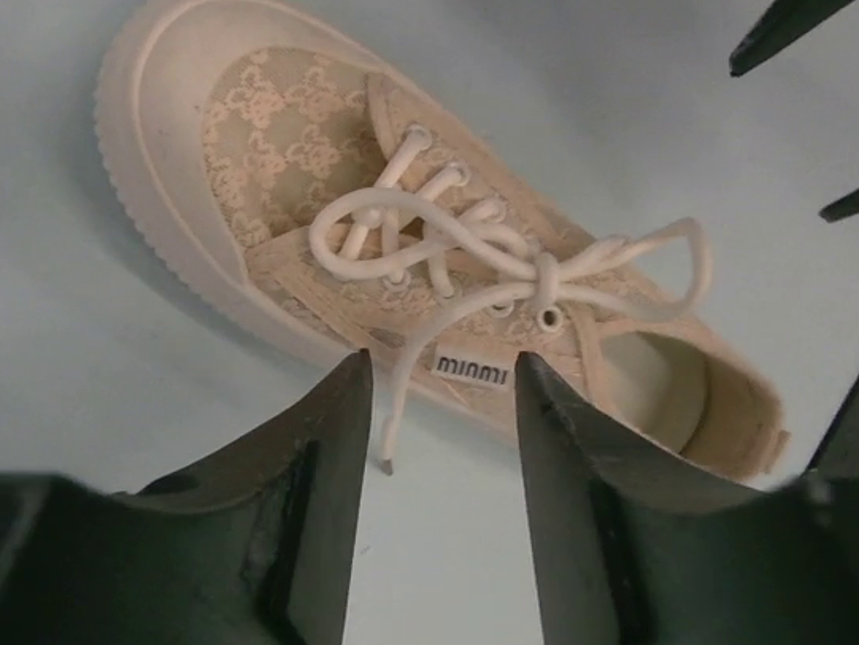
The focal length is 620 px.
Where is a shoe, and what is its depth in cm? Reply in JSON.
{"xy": [296, 180], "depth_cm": 19.3}
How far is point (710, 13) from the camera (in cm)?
29.7
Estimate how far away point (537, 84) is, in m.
0.26
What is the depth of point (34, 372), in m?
0.20
